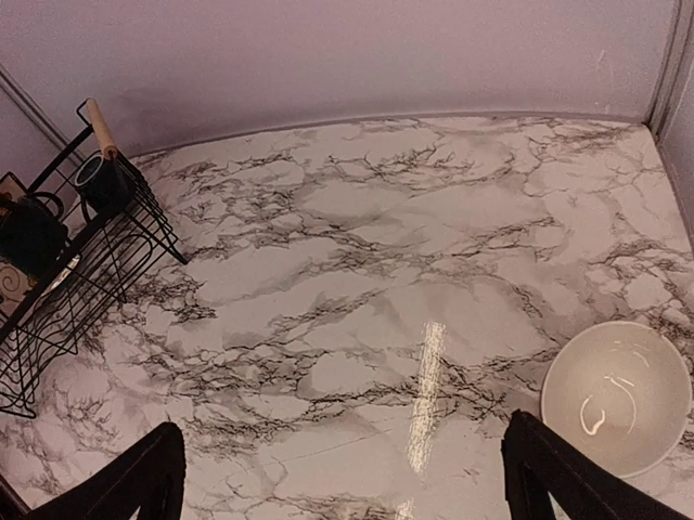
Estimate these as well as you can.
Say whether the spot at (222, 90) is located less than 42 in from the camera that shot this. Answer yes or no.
Yes
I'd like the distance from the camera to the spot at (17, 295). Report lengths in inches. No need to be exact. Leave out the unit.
20
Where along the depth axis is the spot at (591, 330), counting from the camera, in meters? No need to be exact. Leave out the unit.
0.23
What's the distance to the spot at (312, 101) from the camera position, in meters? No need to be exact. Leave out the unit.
0.54
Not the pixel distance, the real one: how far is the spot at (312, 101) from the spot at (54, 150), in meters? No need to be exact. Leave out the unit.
0.69
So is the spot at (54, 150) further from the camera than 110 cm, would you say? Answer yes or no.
No
